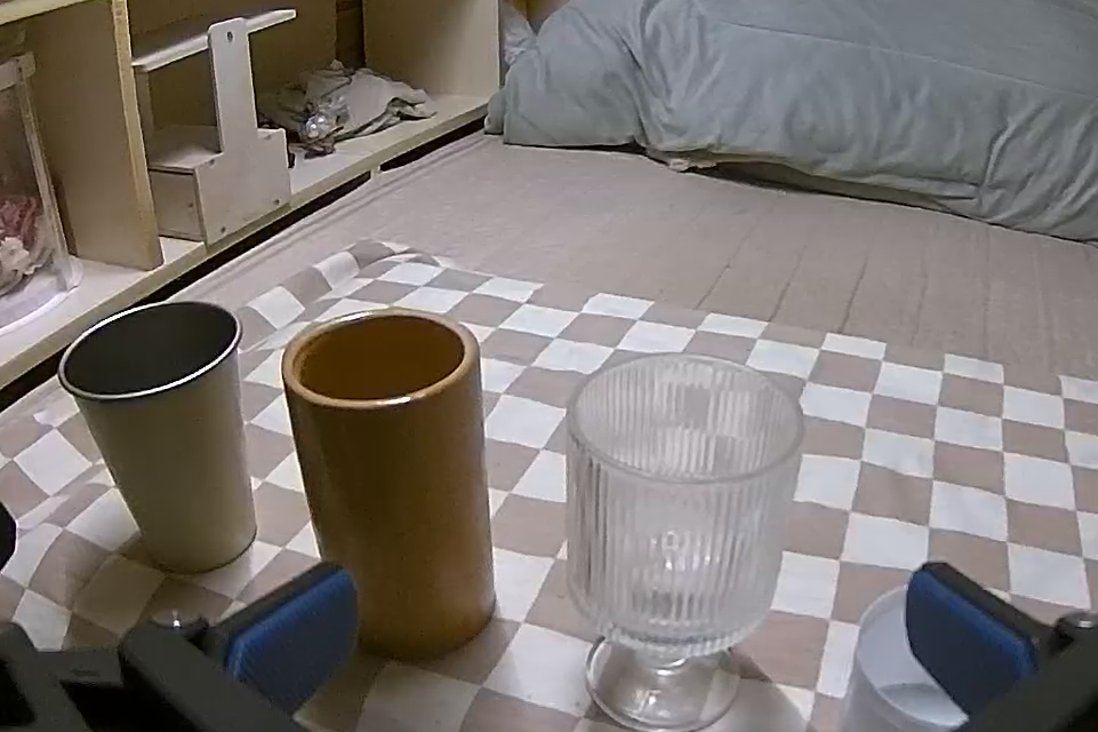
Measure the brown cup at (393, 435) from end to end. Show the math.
Physical size ≈ 13.6 cm
Endpoints: (371, 313), (435, 656)
Size in the image = √((435 - 371)² + (656 - 313)²) = 349 px
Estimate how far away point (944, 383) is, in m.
0.509
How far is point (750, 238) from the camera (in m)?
0.931
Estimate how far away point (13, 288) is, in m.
0.589
